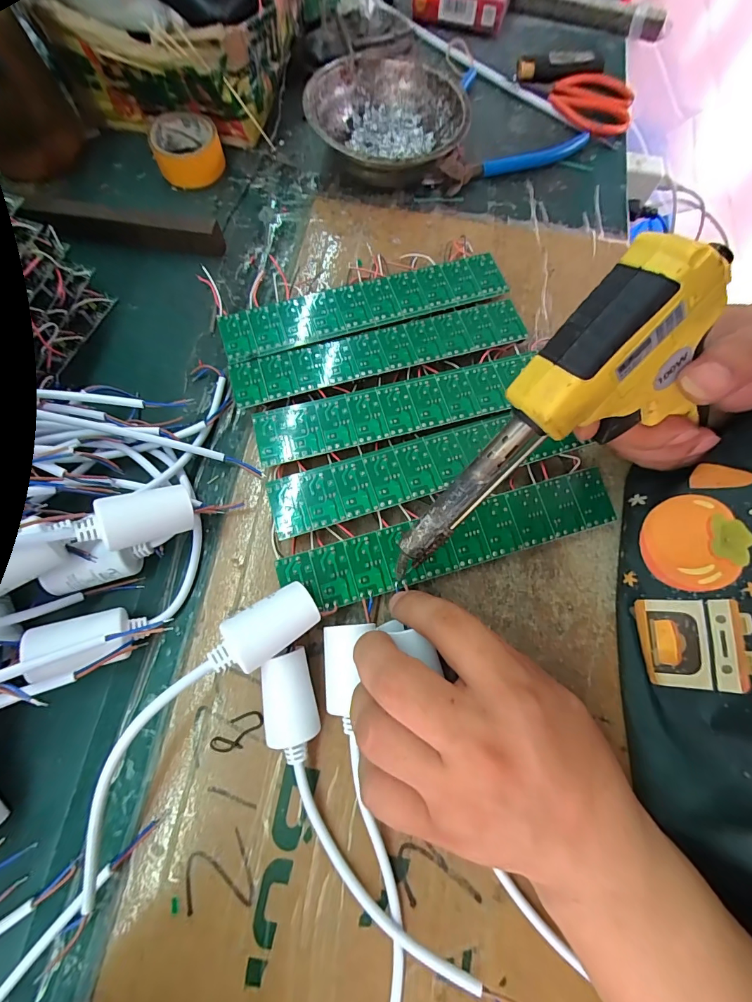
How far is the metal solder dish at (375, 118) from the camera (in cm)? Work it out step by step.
Opposite edges: (303, 111), (469, 111)
True span ≈ 13.5 cm
Span in the image = 469 - 303 = 166 px
Focal length ≈ 400 px
Depth = focal length * true span / span in the image = 400 * 13.5 / 166 = 32.5 cm
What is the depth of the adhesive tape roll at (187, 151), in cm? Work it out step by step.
Opposite edges: (187, 112), (187, 190)
True span ≈ 6.4 cm
Span in the image = 190 - 112 = 78 px
Depth = focal length * true span / span in the image = 400 * 6.4 / 78 = 32.8 cm
